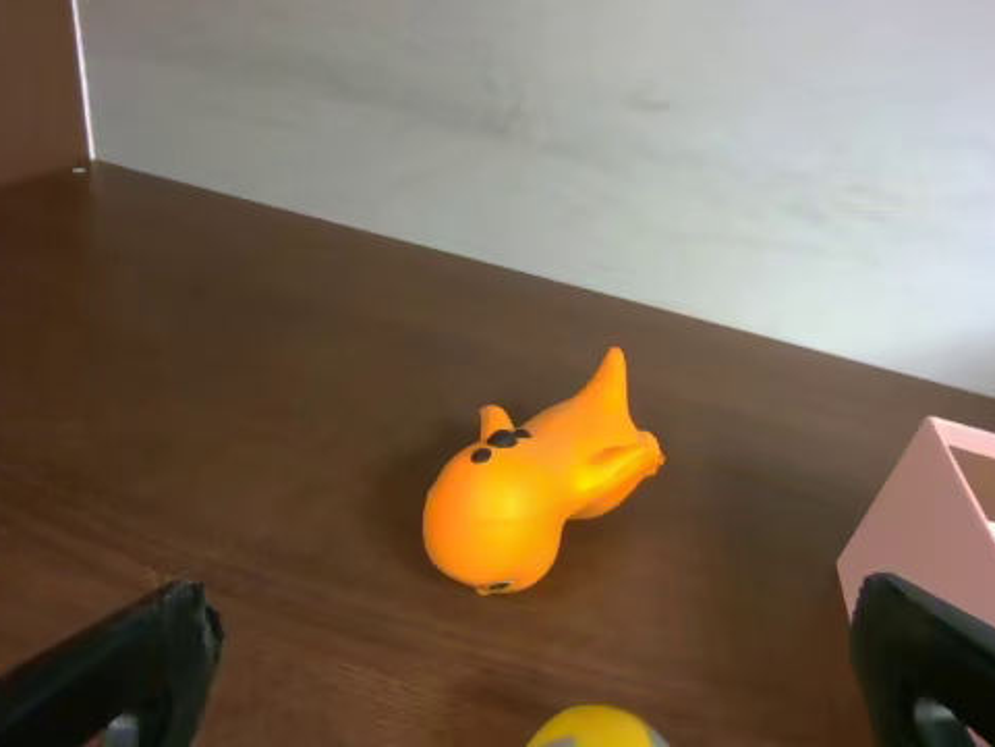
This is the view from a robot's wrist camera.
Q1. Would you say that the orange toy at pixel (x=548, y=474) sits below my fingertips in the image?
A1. Nope

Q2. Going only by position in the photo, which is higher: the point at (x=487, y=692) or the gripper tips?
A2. The gripper tips

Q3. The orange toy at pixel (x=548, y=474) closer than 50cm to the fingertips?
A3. Yep

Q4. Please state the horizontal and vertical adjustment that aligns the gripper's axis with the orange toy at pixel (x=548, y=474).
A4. 0.4cm to the right; 9.8cm down

